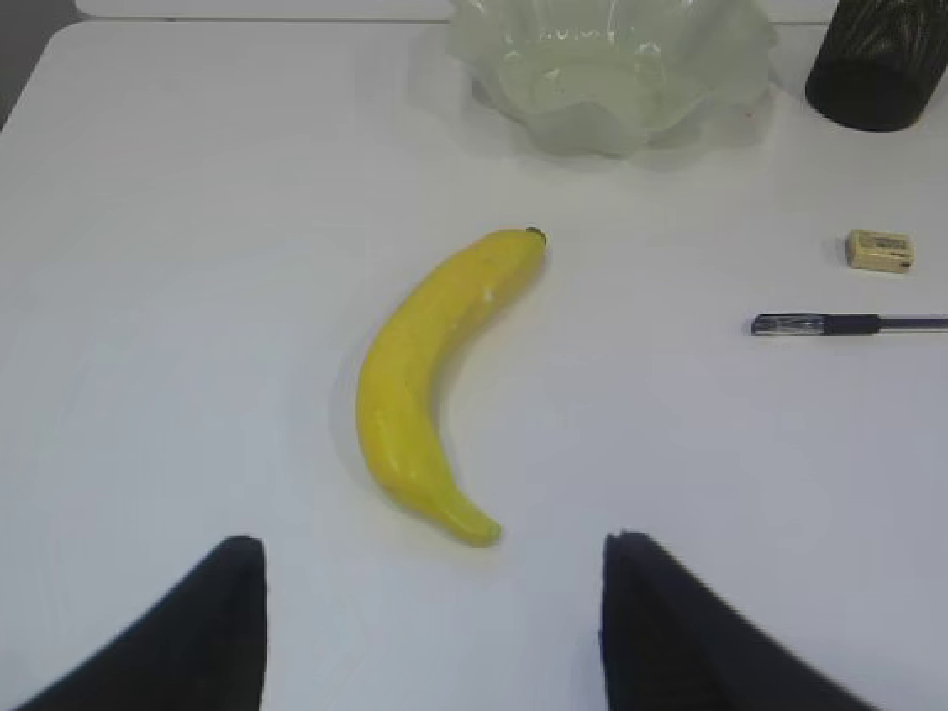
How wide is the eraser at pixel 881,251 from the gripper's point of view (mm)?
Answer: 24 millimeters.
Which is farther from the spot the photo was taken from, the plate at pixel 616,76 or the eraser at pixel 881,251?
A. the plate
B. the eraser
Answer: A. the plate
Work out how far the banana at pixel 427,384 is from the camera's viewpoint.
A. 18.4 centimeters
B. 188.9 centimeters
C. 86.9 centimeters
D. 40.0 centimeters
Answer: D. 40.0 centimeters
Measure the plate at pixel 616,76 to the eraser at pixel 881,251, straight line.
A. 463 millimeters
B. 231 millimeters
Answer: B. 231 millimeters
